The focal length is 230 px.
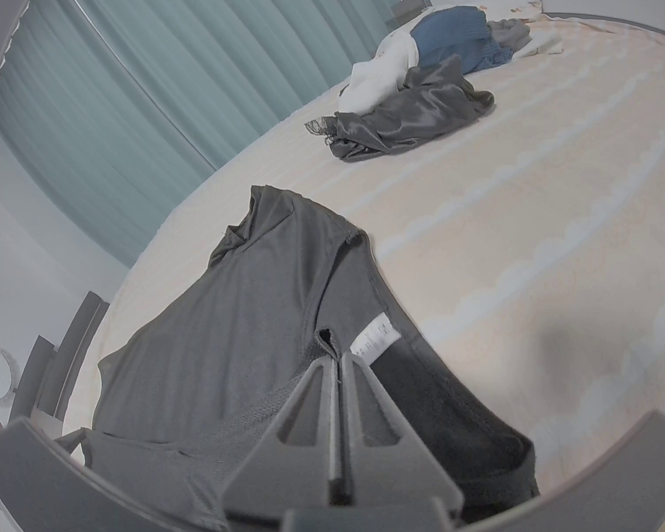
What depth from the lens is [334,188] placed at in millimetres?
280

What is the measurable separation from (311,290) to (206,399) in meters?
0.137

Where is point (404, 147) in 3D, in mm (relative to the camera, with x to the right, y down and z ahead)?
(88, -143, 248)

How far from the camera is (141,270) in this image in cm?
73.3

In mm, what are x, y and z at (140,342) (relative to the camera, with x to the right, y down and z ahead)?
(-334, 143, 320)

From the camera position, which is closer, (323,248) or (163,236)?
(323,248)

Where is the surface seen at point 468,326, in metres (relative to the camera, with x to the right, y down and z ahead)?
(0.075, 0.035, 0.114)

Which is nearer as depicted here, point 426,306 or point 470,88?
point 426,306

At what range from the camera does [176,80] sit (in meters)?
0.986

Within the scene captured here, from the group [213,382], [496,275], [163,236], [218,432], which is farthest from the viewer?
[163,236]

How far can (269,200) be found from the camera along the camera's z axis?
32.6cm

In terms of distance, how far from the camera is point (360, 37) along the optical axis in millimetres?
1006

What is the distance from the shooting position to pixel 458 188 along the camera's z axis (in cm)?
17.0

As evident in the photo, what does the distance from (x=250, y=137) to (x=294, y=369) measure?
5.324 ft

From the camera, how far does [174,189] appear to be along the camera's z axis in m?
1.519

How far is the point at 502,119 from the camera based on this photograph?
0.599 feet

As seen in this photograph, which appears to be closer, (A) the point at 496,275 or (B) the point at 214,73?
(A) the point at 496,275

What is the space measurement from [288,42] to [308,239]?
4.999 feet

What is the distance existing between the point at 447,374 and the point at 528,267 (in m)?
0.077

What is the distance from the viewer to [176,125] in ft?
3.923

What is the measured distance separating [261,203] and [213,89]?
1426 mm

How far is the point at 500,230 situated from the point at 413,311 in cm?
8.0

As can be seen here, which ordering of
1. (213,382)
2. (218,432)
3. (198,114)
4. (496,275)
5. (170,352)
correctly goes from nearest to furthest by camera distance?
(496,275)
(218,432)
(213,382)
(170,352)
(198,114)
